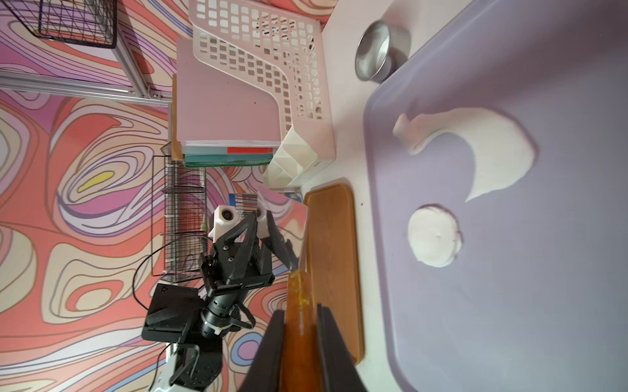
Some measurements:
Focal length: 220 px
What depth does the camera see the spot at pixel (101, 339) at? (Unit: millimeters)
Close to 621 millimeters.
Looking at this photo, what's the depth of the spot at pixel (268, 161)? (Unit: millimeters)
About 647 millimeters.
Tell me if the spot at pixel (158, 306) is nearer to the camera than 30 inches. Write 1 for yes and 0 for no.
1
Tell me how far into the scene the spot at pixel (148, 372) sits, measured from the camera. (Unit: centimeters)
Maybe 64.6 centimeters.
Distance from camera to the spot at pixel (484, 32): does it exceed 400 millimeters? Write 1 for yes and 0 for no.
0
